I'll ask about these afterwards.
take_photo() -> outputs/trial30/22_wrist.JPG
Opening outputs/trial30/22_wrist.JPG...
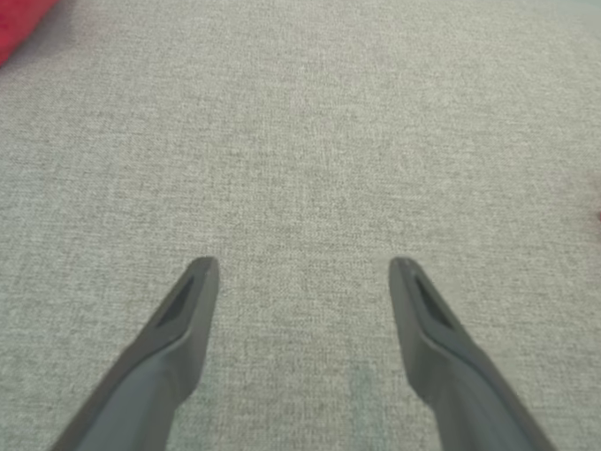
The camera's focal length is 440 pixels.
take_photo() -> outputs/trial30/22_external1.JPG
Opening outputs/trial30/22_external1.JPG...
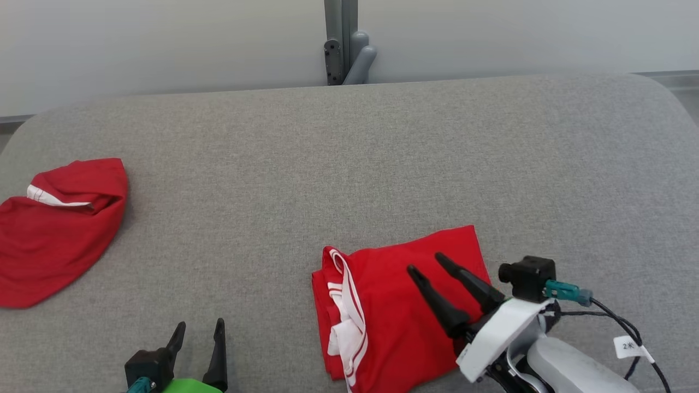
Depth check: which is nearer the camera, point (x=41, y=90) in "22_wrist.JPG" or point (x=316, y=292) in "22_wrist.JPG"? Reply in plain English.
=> The closer one is point (x=316, y=292) in "22_wrist.JPG".
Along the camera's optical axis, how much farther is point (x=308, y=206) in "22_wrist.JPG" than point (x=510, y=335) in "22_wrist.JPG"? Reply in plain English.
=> 0.024m behind.
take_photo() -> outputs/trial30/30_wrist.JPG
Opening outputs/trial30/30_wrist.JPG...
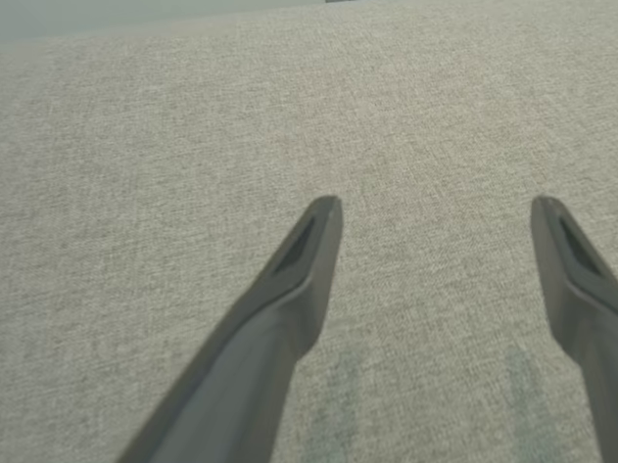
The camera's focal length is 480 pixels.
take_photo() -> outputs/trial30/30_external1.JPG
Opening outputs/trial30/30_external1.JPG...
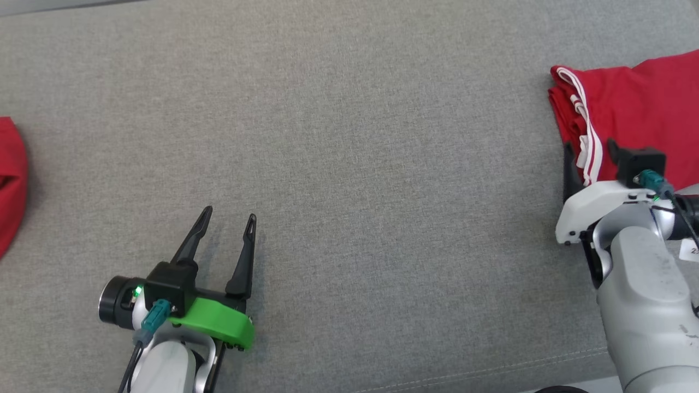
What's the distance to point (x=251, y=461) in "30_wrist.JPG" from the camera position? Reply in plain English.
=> 0.072m or so.
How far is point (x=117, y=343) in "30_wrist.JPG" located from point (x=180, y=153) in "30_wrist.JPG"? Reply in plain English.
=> About 0.083m apart.
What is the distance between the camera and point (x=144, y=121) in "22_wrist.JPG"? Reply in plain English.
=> Roughly 0.187m from the viewpoint.
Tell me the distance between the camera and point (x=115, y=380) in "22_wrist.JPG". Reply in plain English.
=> I'd estimate 0.068m.
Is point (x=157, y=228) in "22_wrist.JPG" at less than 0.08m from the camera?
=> no
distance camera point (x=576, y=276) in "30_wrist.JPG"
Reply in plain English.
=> Roughly 0.074m from the viewpoint.
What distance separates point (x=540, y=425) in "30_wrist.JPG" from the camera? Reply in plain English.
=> It's 0.116m away.
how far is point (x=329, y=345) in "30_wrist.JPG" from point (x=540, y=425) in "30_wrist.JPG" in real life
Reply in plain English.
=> approx 0.060m
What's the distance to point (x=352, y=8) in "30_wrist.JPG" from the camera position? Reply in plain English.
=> 0.323m, roughly.
